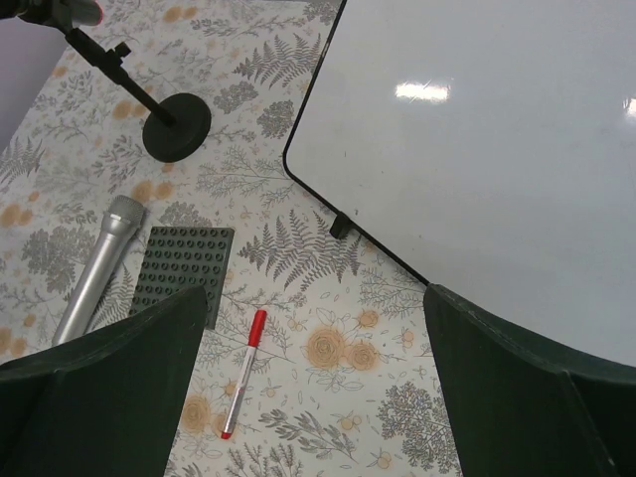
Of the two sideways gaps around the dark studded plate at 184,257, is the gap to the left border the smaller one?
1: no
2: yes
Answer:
2
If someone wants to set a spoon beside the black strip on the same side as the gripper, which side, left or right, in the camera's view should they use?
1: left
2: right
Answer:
1
